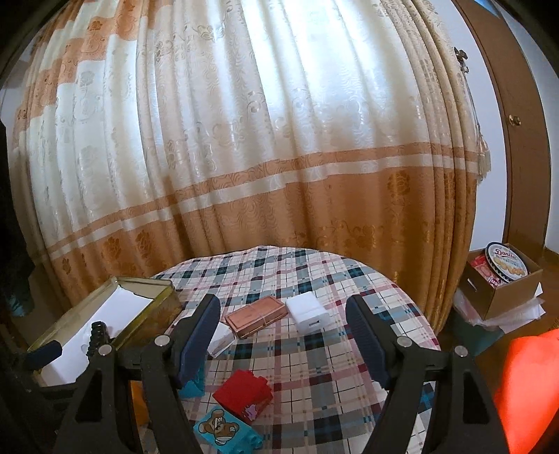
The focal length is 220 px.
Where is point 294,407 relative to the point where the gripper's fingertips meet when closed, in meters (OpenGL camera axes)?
(0.010, -0.106, -0.014)

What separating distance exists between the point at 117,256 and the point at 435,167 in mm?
1030

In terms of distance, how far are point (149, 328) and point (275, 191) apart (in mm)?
360

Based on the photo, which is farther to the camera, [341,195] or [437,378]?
[341,195]

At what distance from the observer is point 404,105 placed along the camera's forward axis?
0.43 m

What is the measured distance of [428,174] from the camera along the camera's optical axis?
45.1cm

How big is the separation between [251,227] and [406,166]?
0.47 metres

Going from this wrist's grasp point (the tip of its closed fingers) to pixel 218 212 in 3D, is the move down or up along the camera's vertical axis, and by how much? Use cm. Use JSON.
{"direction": "up", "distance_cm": 10.6}

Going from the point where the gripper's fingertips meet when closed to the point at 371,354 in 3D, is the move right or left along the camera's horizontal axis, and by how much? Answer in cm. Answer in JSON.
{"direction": "right", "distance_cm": 3.6}

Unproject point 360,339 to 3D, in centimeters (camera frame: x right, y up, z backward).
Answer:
(3.6, -4.6, -8.8)

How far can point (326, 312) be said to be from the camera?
0.758 ft

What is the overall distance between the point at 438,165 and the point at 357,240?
329 mm

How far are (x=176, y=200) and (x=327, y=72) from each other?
0.53m

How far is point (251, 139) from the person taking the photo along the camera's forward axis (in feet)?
1.43

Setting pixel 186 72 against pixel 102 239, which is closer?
pixel 186 72

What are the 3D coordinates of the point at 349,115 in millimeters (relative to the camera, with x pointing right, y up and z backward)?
(174, 325, -470)

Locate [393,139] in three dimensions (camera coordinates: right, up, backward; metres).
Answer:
(0.324, 0.294, -0.516)

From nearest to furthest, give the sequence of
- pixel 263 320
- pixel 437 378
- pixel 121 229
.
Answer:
pixel 437 378 < pixel 263 320 < pixel 121 229

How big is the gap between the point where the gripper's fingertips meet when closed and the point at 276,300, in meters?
0.16

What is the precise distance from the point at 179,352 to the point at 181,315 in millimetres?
277

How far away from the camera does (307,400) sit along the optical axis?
0.15 metres

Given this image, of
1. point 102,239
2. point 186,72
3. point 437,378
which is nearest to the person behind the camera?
point 437,378

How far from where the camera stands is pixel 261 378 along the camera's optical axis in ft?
0.50

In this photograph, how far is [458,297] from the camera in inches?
23.97

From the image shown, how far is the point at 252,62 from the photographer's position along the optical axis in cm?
35.5

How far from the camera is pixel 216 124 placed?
1.422 ft

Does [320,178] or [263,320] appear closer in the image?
[263,320]
